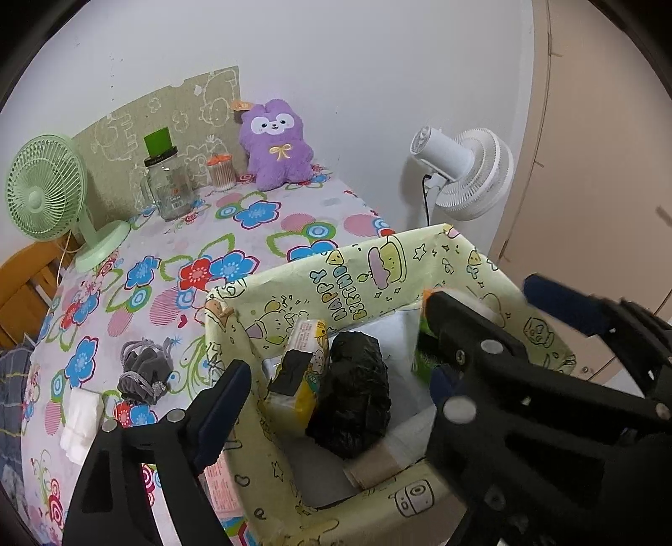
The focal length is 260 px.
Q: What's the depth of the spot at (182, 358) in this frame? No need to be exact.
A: around 0.23 m
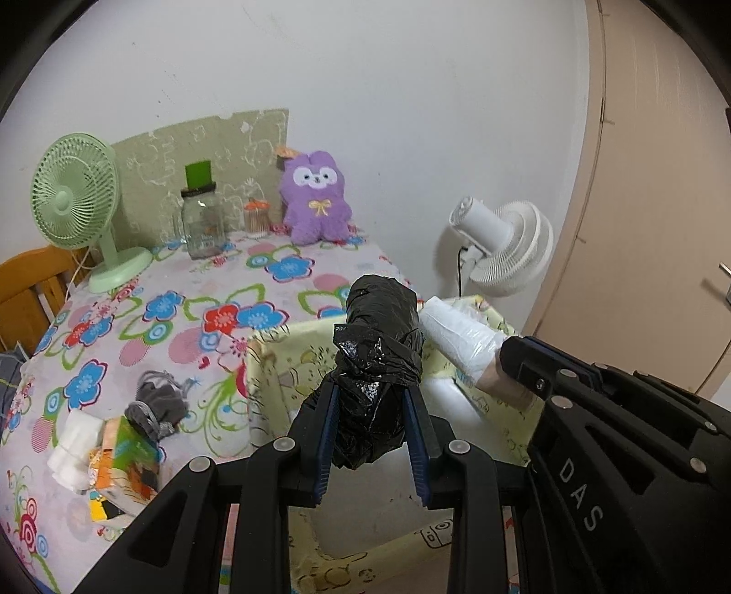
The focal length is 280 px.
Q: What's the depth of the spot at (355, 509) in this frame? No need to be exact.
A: around 0.17 m
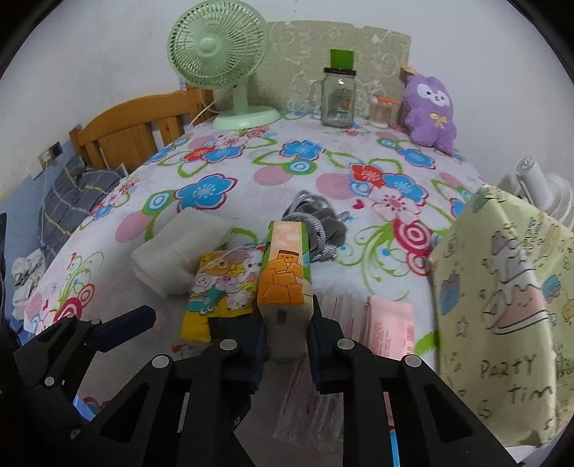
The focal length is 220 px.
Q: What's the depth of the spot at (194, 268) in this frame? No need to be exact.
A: around 0.17 m
